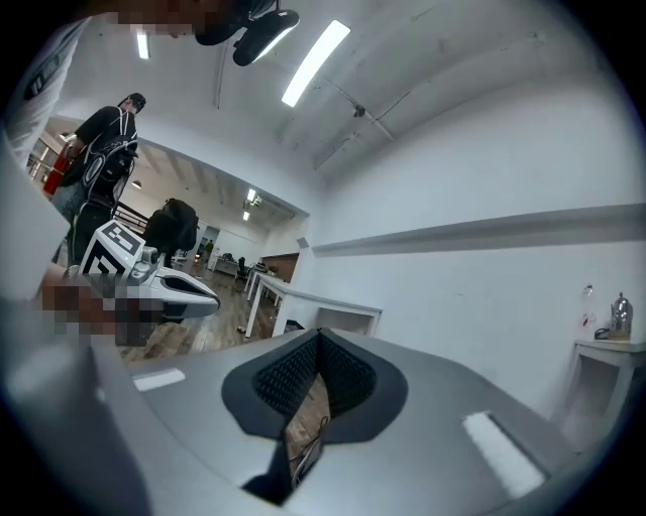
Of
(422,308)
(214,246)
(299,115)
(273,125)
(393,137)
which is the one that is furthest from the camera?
(214,246)

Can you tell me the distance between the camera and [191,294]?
180 millimetres

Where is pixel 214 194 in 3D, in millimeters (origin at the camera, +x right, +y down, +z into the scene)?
(-4376, -2511, 5202)

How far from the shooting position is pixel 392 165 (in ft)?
5.66

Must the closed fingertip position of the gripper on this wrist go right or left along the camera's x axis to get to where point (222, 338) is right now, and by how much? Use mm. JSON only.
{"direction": "left", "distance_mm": 1050}

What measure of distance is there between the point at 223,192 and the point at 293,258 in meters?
4.53

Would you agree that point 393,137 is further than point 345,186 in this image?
No

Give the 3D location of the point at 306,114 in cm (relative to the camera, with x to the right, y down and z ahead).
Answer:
(-26.4, -237.0, 200.3)

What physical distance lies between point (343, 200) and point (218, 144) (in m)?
2.49

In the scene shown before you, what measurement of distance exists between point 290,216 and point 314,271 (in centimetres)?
293.4

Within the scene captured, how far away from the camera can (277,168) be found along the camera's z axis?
2.65 m

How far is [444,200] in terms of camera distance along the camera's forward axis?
104.5 cm

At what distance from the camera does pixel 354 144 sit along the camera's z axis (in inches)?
87.17

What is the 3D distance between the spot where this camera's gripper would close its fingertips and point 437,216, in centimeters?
142.2

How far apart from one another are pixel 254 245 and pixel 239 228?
92.2 cm

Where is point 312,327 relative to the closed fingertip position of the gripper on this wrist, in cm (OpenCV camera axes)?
(-14.4, 105.7, 212.3)

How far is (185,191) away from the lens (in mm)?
4583

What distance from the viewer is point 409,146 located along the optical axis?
1.55 meters

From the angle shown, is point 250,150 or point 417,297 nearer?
point 417,297

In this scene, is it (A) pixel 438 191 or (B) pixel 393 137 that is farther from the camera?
(B) pixel 393 137

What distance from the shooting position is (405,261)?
137.3cm

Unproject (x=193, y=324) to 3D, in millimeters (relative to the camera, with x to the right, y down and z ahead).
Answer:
(-1437, 766, 1316)

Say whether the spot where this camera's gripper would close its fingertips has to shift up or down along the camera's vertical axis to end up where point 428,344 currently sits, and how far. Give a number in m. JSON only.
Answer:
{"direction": "down", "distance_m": 0.630}

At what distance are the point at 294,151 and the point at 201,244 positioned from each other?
520.8cm

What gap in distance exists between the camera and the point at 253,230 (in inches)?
229.73

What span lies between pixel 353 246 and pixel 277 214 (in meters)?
4.13

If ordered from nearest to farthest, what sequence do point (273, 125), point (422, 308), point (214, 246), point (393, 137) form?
point (422, 308)
point (393, 137)
point (273, 125)
point (214, 246)
